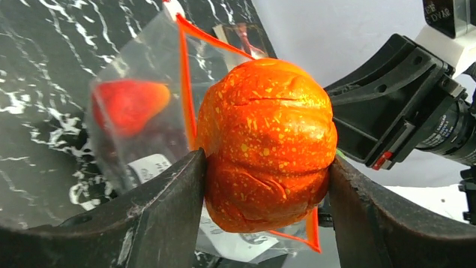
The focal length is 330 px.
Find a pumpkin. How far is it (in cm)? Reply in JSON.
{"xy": [265, 127], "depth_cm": 11.7}
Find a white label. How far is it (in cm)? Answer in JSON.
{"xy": [239, 247], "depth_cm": 28.0}
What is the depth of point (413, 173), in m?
0.82
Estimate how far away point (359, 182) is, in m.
0.10
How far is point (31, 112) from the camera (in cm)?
33.2
